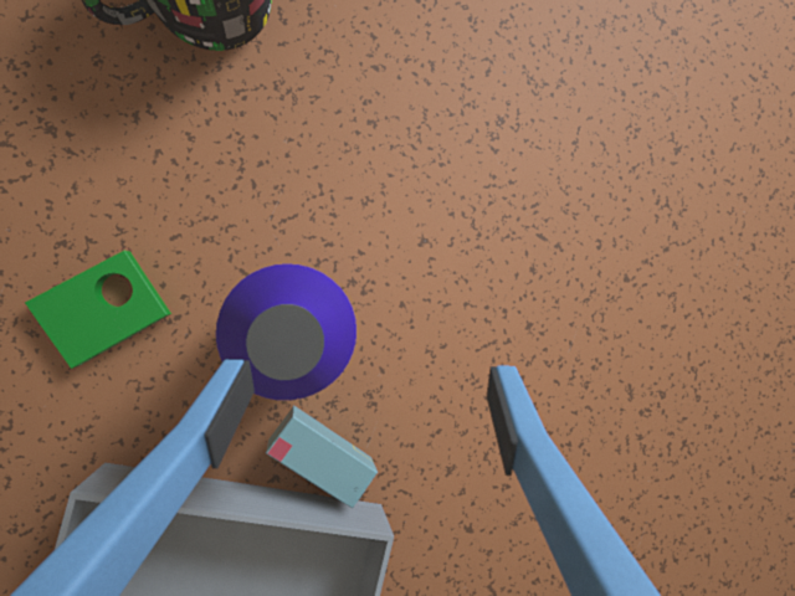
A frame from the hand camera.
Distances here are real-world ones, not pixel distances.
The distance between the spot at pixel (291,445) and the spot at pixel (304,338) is 157mm.
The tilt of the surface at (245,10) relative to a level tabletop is 88°.
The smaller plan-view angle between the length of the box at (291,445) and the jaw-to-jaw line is 35°.
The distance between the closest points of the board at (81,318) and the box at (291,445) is 110mm.
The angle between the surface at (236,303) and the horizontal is 56°.
